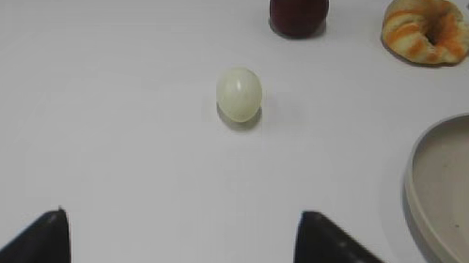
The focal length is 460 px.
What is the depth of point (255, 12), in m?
0.60
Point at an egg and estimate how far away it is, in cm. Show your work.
Location: (239, 85)
Endpoints: (239, 68), (239, 122)
Apparent size = 122 - 68 = 54 px
Actual size ≈ 5.3 cm
Distance from the camera = focal length × actual size / apparent size = 460 × 5.3 / 54 = 45.1 cm
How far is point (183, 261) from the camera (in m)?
0.37
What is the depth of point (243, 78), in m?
0.45
